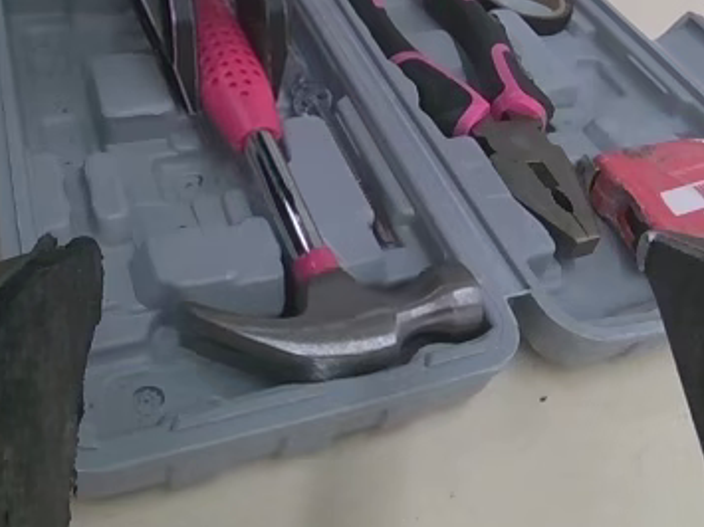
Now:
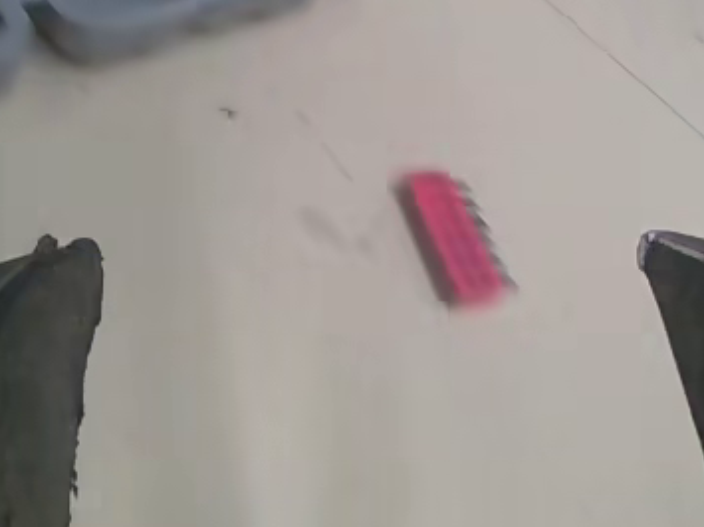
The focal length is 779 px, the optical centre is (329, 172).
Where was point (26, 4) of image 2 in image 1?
[511, 300]
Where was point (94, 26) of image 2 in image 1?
[585, 337]
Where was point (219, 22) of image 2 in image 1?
hidden
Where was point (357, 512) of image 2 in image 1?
out of view
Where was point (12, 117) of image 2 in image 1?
[482, 432]
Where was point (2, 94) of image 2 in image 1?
[470, 398]
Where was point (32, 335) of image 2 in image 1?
on the gripper
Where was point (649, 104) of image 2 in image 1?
out of view
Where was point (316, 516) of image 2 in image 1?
out of view
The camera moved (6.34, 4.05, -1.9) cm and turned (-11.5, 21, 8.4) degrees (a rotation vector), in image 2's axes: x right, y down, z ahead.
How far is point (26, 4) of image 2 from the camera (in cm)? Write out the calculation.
In image 1: (511, 300)
Lens distortion: small
Without the rotation = (511, 300) rotated by (11.5, -21, -8.4) degrees = (226, 134)
Disparity in x = 226 - 26 = 200 px
Pixels from centre = 226 - 329 = -103 px
Depth = (focal length × move right - pixels from centre × move ahead) / disparity = (779 × 6.34 - (-103) × (-1.9)) / 200 = (4938.86 - 195.7) / 200 = 4743.16 / 200 = 23.7 cm
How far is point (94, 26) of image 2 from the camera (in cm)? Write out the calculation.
In image 1: (585, 337)
Lens distortion: small
Without the rotation = (585, 337) rotated by (11.5, -21, -8.4) degrees = (298, 157)
Disparity in x = 298 - 94 = 204 px
Pixels from centre = 298 - 329 = -31 px
Depth = (focal length × move right - pixels from centre × move ahead) / disparity = (779 × 6.34 - (-31) × (-1.9)) / 204 = (4938.86 - 58.9) / 204 = 4879.96 / 204 = 23.9 cm
